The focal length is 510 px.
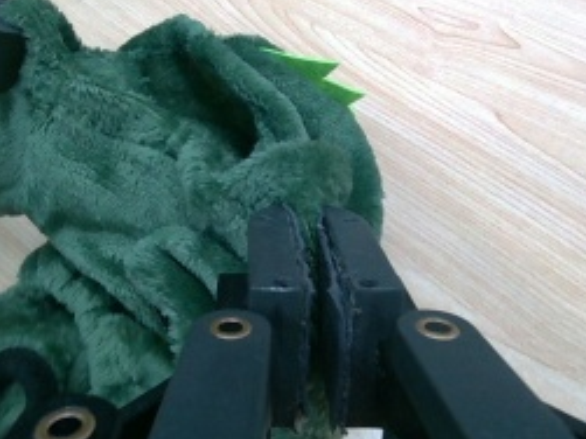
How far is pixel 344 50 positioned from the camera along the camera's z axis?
0.908 feet

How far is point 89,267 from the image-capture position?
13.8 cm

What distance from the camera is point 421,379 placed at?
6.6 cm

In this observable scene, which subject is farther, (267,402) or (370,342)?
(370,342)

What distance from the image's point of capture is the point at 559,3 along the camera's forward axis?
0.28 metres

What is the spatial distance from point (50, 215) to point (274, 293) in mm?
97

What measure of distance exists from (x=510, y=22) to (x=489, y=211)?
0.417 feet

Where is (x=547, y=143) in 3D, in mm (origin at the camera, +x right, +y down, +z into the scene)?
(112, -34, 231)

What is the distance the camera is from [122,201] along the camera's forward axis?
13.1 centimetres

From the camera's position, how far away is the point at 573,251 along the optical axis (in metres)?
0.20

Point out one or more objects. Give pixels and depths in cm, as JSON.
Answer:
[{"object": "fleece", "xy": [138, 155], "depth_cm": 13.0}]

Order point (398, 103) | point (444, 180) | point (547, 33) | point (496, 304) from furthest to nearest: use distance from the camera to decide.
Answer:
point (547, 33)
point (398, 103)
point (444, 180)
point (496, 304)

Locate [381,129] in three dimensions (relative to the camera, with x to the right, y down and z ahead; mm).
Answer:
(41, -43, 243)

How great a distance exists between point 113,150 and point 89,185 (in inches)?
0.45

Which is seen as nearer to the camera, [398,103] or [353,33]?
[398,103]

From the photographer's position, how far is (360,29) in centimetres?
28.6

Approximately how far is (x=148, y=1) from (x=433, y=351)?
0.32 meters

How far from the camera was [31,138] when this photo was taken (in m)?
0.14
